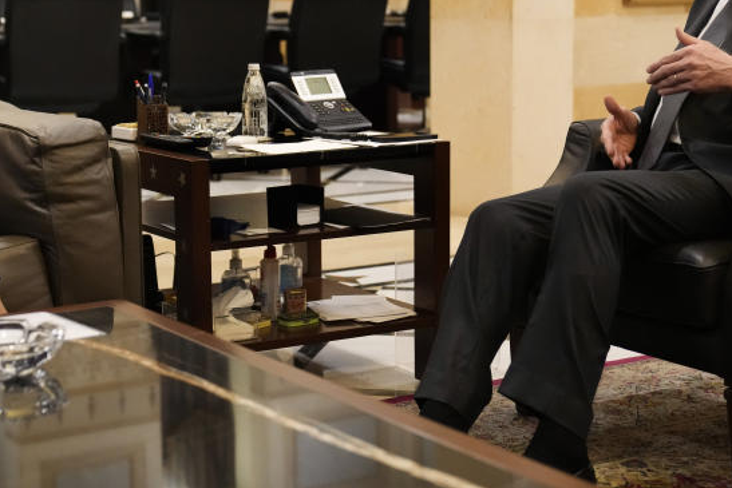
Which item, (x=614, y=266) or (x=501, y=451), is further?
(x=614, y=266)

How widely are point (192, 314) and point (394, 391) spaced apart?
0.55m

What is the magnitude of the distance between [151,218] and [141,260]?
26 centimetres

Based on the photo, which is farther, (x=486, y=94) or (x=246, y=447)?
(x=486, y=94)

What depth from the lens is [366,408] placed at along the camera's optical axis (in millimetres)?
1852

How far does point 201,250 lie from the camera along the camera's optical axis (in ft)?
10.1

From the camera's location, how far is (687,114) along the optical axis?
293 cm

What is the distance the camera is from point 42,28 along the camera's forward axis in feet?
19.2

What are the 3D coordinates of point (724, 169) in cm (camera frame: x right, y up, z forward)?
(72, 15, 281)

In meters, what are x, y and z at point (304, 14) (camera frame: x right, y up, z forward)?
(-0.29, 1.07, 6.40)

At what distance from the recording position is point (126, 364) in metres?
2.12

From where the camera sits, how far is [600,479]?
8.92ft

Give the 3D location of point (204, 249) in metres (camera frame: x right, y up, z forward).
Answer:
(-0.36, -0.01, 3.09)

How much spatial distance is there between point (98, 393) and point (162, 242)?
3316 mm

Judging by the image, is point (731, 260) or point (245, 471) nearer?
point (245, 471)

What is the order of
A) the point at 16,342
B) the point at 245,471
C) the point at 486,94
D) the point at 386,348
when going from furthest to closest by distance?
the point at 486,94
the point at 386,348
the point at 16,342
the point at 245,471

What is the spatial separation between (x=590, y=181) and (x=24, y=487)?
57.2 inches

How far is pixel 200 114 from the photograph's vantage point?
3.33 meters

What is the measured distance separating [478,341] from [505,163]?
9.42 feet

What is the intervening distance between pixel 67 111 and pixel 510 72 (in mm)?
2422

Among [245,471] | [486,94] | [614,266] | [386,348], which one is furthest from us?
[486,94]

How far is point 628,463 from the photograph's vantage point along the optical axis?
2.82 metres

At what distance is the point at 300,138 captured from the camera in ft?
11.3
